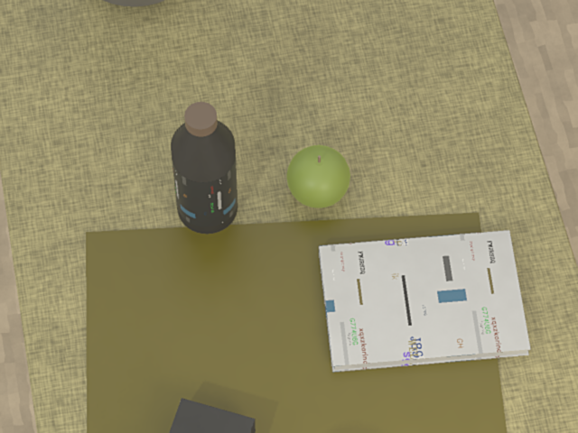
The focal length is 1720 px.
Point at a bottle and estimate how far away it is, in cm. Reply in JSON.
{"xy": [204, 170], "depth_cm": 161.8}
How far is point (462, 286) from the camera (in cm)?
168.6
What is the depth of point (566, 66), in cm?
270.3
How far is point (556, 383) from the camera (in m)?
1.655
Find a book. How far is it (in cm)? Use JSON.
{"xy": [423, 300], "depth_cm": 167.8}
